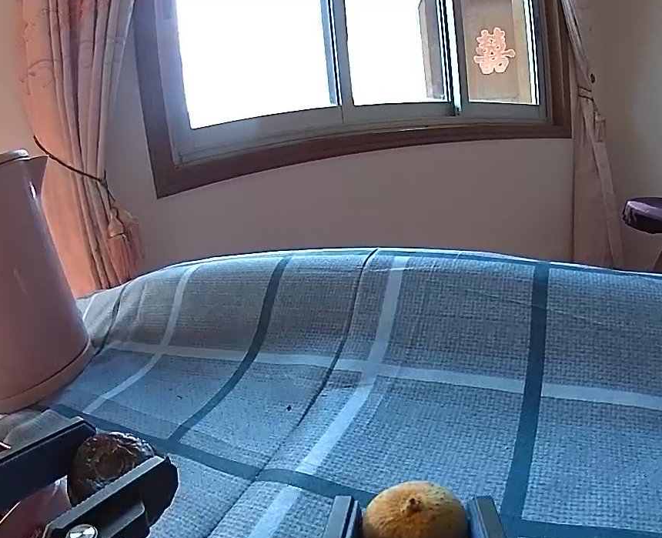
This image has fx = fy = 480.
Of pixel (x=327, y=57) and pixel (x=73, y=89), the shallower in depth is pixel (x=73, y=89).
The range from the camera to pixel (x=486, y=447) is 0.7 ft.
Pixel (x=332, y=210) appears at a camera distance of 4.6 ft.
